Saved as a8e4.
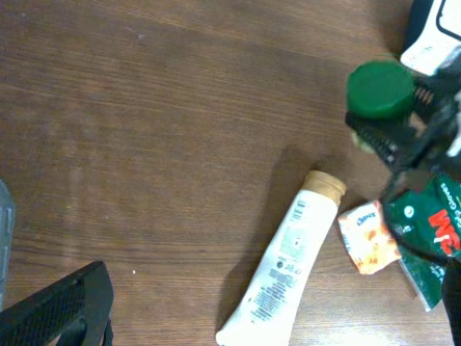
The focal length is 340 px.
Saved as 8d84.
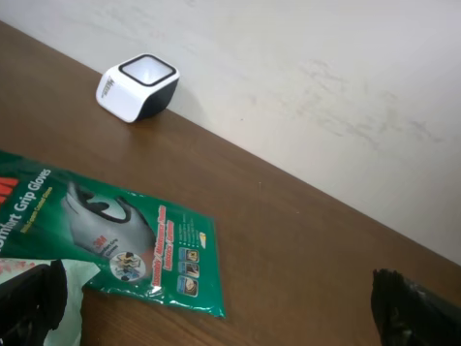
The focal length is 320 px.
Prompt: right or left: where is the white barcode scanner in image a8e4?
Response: Right.

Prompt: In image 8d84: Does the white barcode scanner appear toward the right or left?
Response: Left.

